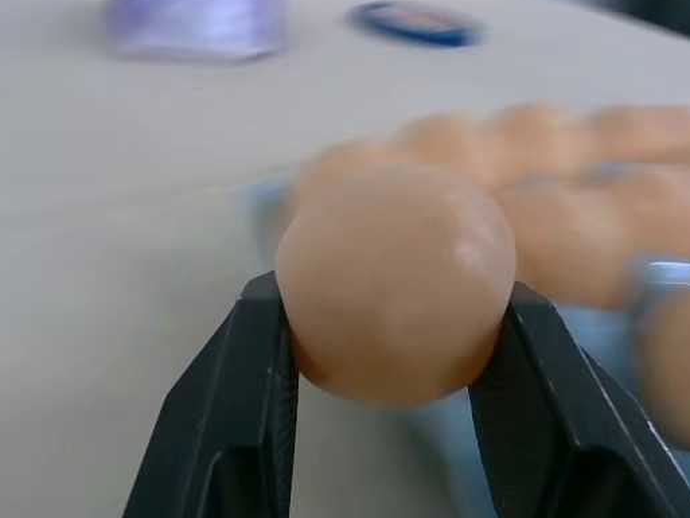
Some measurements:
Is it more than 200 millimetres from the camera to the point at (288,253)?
No.

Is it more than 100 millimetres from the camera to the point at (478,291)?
No.

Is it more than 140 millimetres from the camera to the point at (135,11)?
Yes.

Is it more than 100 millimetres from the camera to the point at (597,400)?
No.

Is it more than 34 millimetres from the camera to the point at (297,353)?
Yes.

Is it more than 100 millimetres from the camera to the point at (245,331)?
No.

